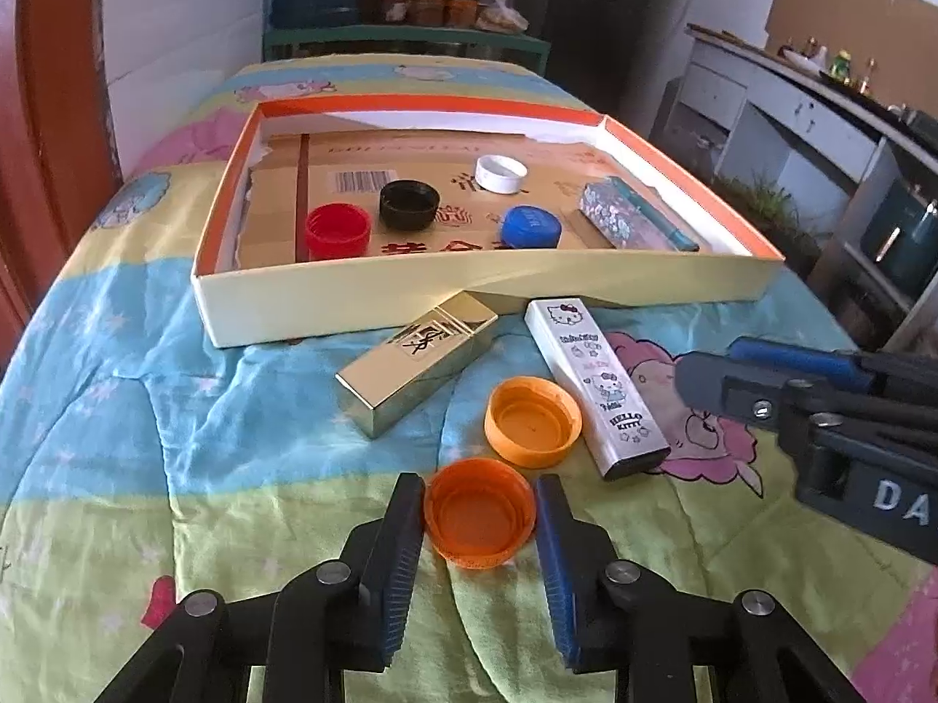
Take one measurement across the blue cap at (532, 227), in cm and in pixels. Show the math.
Real size ~ 3.0 cm
Endpoints: (501, 227), (561, 227)
Apparent size = 561 - 501 = 60 px
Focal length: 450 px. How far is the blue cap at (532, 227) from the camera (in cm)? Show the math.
Depth = focal length * real size / apparent size = 450 * 3.0 / 60 = 22.5 cm
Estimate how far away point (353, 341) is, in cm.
16.0
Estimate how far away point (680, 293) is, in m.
0.212
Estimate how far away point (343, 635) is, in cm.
6.5
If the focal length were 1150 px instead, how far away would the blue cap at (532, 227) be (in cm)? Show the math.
Depth = focal length * real size / apparent size = 1150 * 3.0 / 60 = 57.5 cm
